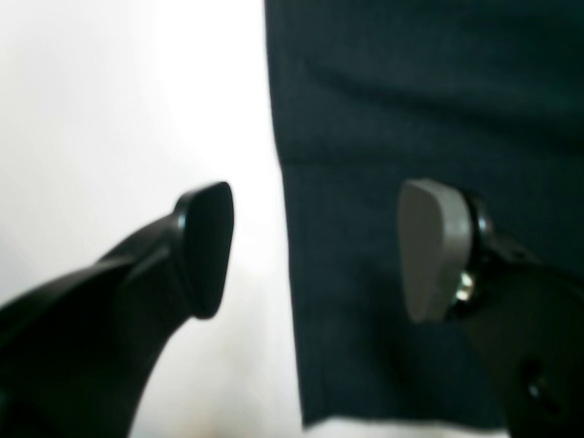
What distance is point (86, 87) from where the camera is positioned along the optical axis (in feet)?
0.70

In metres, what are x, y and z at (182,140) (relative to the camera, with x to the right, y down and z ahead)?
(-0.064, -0.046, 0.201)

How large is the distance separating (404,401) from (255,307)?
0.10 meters

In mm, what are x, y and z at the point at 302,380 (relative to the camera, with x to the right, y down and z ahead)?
(6, 95, 193)

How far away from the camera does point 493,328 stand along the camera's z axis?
0.238ft

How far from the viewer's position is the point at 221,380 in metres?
0.21

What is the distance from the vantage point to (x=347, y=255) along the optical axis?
0.18m

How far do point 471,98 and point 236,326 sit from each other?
184 mm

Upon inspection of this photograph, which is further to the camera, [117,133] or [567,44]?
[117,133]

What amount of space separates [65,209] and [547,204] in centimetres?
28.6

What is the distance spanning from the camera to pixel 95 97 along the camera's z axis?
0.699 feet

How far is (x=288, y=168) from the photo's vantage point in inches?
7.36

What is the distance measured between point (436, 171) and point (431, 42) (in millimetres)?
67

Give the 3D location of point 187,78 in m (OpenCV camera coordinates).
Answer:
(-0.060, -0.081, 0.198)

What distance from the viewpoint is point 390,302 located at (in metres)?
0.18

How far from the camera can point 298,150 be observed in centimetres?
18.5

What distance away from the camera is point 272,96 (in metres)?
0.19

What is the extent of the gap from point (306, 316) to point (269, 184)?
0.08 m

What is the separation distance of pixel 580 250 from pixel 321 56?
17.1 cm
